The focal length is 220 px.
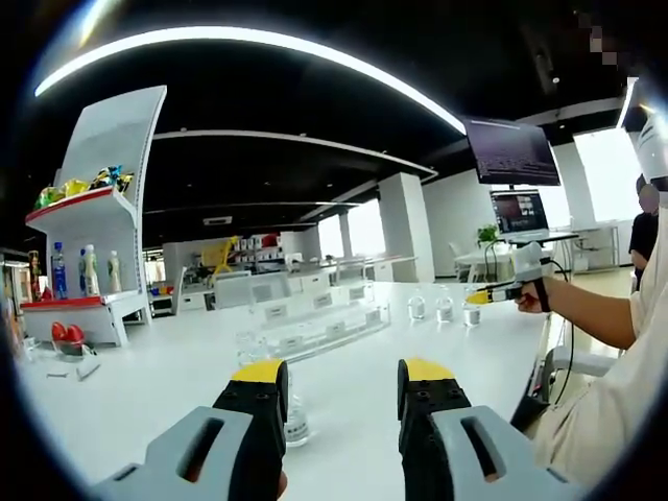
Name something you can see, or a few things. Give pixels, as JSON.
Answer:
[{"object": "small clear bottle", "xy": [297, 420]}]

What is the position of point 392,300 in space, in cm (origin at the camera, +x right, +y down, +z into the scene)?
(20.7, 18.2, 85.9)

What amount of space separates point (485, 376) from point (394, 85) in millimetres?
2444

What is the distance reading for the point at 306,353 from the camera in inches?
16.79

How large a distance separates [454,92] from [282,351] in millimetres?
3273

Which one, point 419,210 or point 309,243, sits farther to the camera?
point 309,243

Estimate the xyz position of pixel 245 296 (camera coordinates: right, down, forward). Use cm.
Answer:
(-55.5, 24.5, 118.4)

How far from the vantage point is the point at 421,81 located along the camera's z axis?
192.8 centimetres

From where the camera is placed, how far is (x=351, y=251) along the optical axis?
18.965 feet

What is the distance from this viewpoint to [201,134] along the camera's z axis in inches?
81.84

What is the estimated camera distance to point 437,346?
1.245 feet

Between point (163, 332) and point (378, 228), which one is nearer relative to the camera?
point (163, 332)

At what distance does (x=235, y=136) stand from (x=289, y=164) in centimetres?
131.6

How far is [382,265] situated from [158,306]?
3177 millimetres

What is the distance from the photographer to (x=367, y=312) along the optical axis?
0.540 m

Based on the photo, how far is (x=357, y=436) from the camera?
7.20 inches

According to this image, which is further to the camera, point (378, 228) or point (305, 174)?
point (378, 228)

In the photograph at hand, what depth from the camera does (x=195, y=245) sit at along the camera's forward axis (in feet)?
17.324
